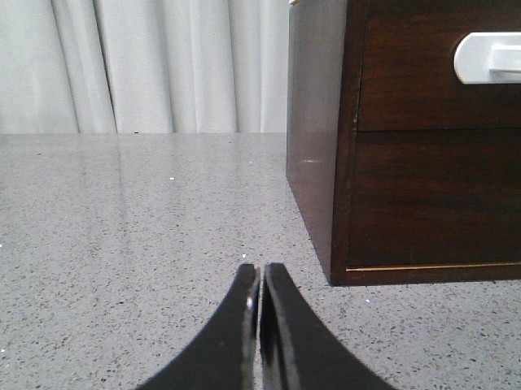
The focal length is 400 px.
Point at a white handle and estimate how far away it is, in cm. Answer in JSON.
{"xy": [487, 59], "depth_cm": 24.0}
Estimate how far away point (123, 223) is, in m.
0.397
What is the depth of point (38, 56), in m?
0.700
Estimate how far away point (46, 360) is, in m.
0.231
